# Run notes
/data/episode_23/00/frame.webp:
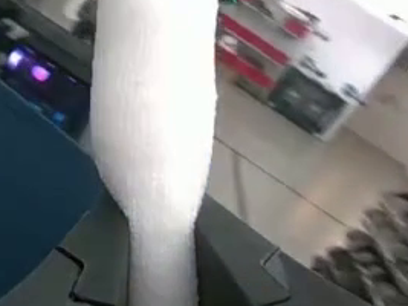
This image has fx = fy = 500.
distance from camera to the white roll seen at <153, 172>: 0.3 ft
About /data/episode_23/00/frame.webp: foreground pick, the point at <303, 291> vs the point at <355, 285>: the point at <303, 291>
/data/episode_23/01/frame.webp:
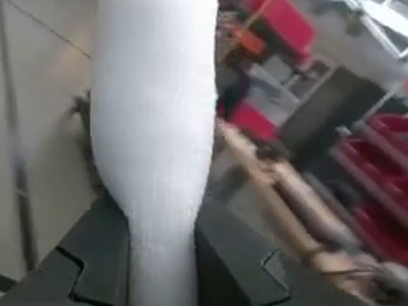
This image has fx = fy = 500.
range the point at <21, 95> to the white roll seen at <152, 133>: 9.8 ft
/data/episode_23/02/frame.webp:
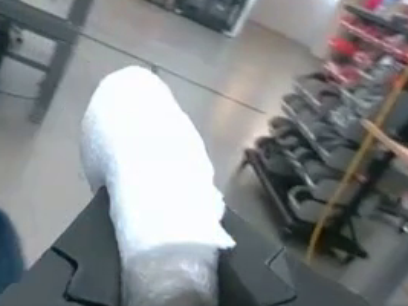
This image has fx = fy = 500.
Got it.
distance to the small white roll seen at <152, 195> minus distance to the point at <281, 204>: -8.9 ft
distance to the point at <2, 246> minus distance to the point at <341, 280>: -7.8 ft
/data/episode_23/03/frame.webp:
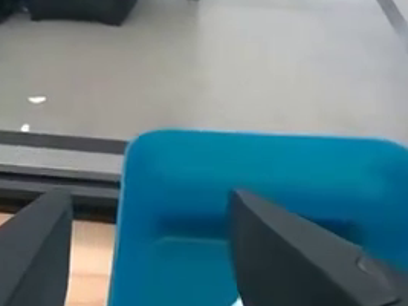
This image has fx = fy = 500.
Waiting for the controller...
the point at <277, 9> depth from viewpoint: 8.0 ft
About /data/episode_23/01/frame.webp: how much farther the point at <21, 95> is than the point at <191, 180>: 9.0 ft
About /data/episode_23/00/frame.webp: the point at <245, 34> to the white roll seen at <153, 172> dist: 16.1 ft
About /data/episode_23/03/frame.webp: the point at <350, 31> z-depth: 7.5 ft
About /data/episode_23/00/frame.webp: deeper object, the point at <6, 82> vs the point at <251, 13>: the point at <251, 13>
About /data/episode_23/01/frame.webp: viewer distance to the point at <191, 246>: 0.3 ft
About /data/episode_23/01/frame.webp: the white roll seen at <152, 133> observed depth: 0.3 ft
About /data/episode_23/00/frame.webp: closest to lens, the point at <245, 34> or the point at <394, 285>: the point at <394, 285>
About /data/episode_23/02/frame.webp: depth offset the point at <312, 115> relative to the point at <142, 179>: 9.4 ft
